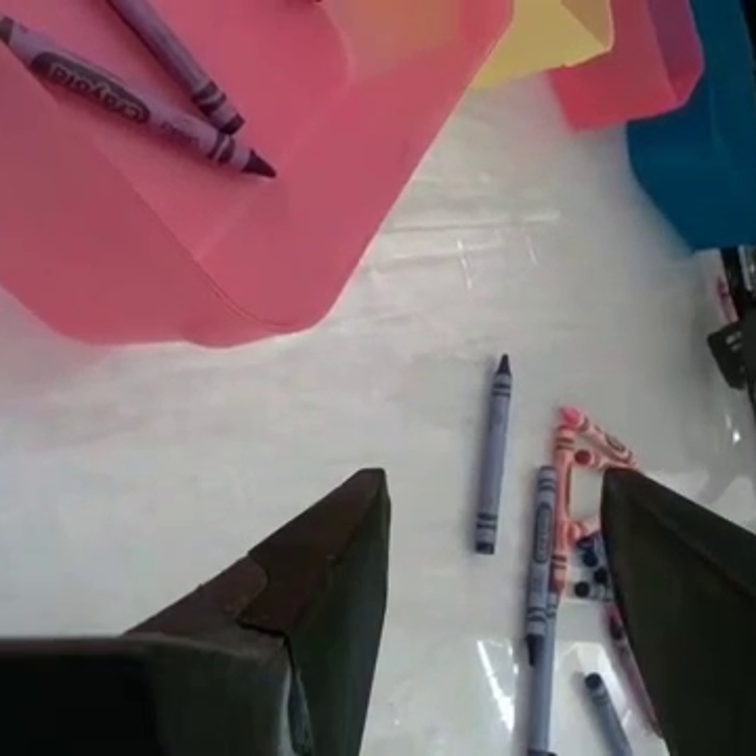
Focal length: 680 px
Treating the picture as a map oriented with north at the top, which is further south: the purple crayon near (x=55, y=64) or the dark blue crayon near (x=498, y=418)? Return JSON.

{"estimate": "the dark blue crayon"}

Sliding the camera sideways to centre the purple crayon near (x=55, y=64), which way should it move, right or left? Return JSON.

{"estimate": "left"}

Which way would a fan aimed from the dark blue crayon near (x=498, y=418) at the purple crayon near (x=55, y=64) push the air, right or left as seen by the camera? Return JSON.

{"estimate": "left"}

Which side of centre would the pink tray near (x=148, y=248) appear on in a copy of this photo wrongly mirrored left-to-right twice, right or left? Return JSON.

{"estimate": "left"}

After a horizontal flip of this frame, like a selfie preview, where would the pink tray near (x=148, y=248) appear: left or right? Return JSON.

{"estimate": "right"}

If the camera faces along -z, as in OpenGL, which would have the larger z coordinate, the purple crayon near (x=55, y=64) or the dark blue crayon near (x=498, y=418)? Return JSON.

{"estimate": "the purple crayon"}

